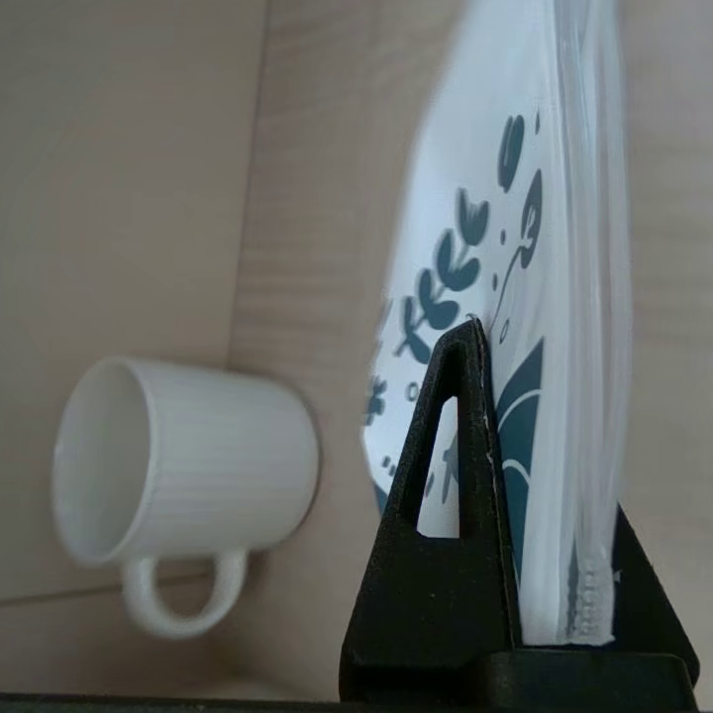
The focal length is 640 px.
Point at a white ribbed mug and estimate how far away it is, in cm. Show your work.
Position in the image: (187, 442)
Endpoints: (157, 633), (201, 369)
Apparent size = √((201 - 157)² + (633 - 369)²) = 268 px
True size ≈ 12.0 cm
Depth = focal length · true size / apparent size = 640 · 12.0 / 268 = 28.7 cm
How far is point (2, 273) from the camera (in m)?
0.309
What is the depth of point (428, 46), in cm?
34.4
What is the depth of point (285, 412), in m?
0.333
